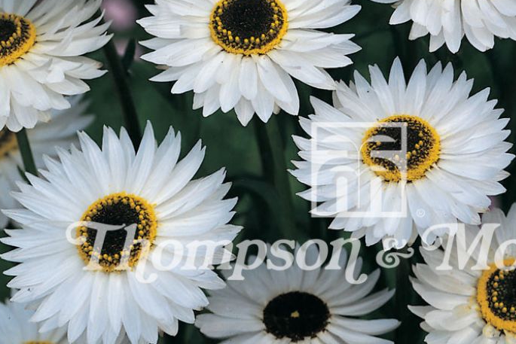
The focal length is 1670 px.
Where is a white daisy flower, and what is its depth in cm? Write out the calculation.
Position in the image: (403, 155)
Opposite edges: (292, 174), (508, 135)
Size in pixels = sqrt((508 - 292)**2 + (174 - 135)**2) = 219 px
Actual size ~ 4.8 cm
Distance from the camera = focal length * actual size / size in pixels = 1670 * 4.8 / 219 = 36.6 cm
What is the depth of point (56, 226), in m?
0.364
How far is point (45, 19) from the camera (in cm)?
39.6
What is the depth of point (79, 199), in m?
0.366
